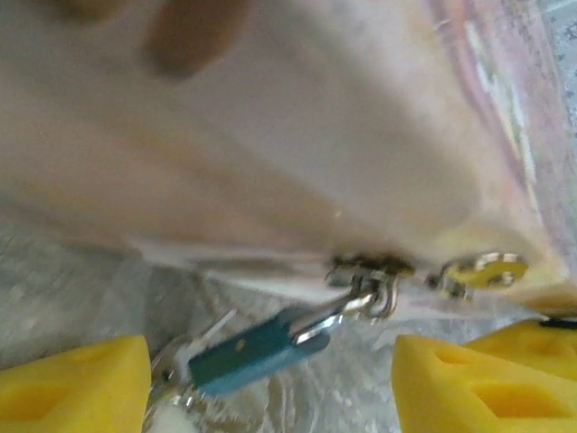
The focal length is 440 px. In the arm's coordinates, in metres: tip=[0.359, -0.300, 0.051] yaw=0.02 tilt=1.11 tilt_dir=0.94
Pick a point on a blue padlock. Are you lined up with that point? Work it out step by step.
Blue padlock: pixel (248, 348)
Where the gripper would land if lowered vertically: (269, 359)
Offset right in the image ≈ -0.003 m
Offset up in the image ≈ 0.002 m
Image right, in the arm's axes = (cos(yaw), sin(yaw)) = (cos(0.02), sin(0.02)) = (1.000, 0.020)
Image up, in the arm's axes = (-sin(yaw), cos(yaw)) = (-0.020, 1.000)
Move = offset right · image right + offset up · image up = -0.003 · (1.000, 0.020) + 0.002 · (-0.020, 1.000) = (-0.003, 0.002) m
Goal = tip + move = (0.359, -0.300) + (-0.003, 0.002) = (0.356, -0.298) m
Distance to move = √((-0.003)² + 0.002²) = 0.004 m
Lined up (within 0.02 m)? 0.004 < 0.02, so yes
